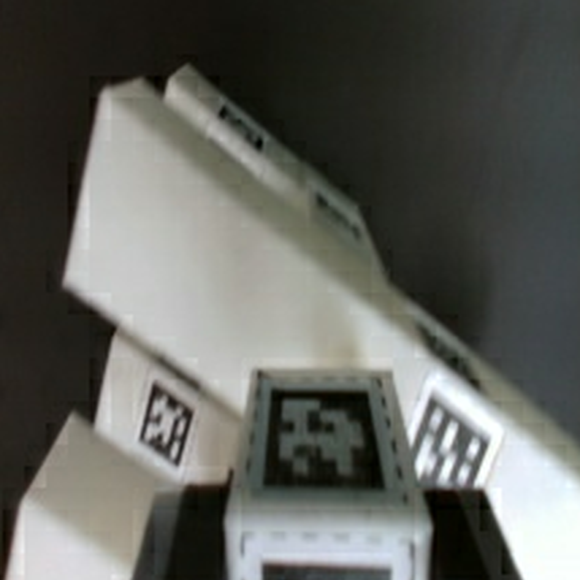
What's the camera's distance to pixel (462, 239), in mm? -> 218 millimeters
Work out how far pixel (172, 391) is from pixel (554, 242). Report lengths in mm. -> 193 millimeters
Is pixel (58, 399) farther from the camera than pixel (223, 134)? (Y/N) -> Y
Is pixel (296, 432) in front of pixel (554, 242), as seen from the camera? (Y/N) -> Y
How far does pixel (253, 456) lie from the point of view of this shot, in mm? -> 73 millimeters
What's the z-distance of pixel (172, 391) from the camera, in mm? -> 194 millimeters
Pixel (253, 456) is how far from pixel (223, 134), in mm? -> 116 millimeters
